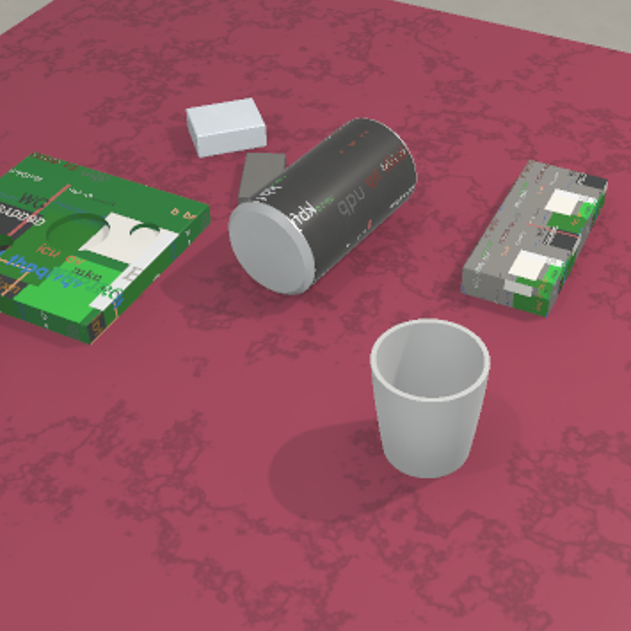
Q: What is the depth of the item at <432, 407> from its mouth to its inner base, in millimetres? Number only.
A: 59
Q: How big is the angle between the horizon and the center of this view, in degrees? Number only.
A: 42
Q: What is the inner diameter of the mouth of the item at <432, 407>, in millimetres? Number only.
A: 55
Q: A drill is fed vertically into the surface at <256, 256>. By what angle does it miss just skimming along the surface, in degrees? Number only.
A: 0
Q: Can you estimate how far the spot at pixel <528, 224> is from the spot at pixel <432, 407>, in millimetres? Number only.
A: 214
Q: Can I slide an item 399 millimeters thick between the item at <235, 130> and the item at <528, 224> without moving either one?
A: no
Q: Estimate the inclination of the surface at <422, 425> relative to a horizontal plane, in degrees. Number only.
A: 85
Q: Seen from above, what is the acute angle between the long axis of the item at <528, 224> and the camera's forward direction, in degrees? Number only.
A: 28
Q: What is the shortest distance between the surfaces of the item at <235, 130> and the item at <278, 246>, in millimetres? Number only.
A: 74
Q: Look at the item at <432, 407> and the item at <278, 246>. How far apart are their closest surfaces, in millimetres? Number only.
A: 99
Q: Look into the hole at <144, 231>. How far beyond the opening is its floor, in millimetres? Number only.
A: 4
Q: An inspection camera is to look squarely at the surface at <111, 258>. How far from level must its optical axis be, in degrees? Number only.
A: 90
